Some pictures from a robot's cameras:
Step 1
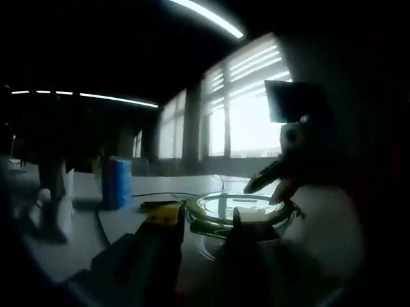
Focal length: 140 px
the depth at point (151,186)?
63.1 cm.
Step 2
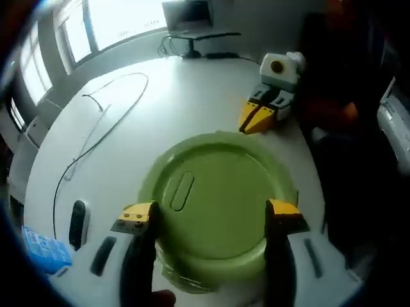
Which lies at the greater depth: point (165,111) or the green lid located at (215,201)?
Point (165,111).
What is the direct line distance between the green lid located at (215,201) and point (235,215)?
2.6 cm.
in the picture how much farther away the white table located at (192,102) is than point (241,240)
23.4 cm.
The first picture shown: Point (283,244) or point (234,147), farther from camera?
Point (234,147).
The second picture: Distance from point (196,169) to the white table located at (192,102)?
23.8 cm.
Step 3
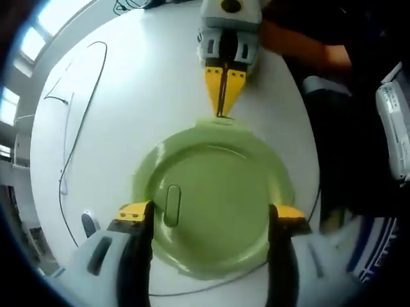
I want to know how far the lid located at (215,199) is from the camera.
12.7 cm.
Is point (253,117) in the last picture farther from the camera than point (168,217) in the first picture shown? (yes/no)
Yes.
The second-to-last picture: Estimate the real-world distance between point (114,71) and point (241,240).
107.4 cm.
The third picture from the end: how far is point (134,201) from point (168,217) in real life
37.8 cm.
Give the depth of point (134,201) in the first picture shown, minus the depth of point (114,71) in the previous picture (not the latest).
-28.0 cm.
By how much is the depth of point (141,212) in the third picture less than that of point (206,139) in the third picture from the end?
239.2 cm.
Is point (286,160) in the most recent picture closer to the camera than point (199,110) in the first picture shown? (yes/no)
Yes.
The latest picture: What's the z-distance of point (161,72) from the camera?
22.0 cm.
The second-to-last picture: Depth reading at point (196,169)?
14.8 cm.
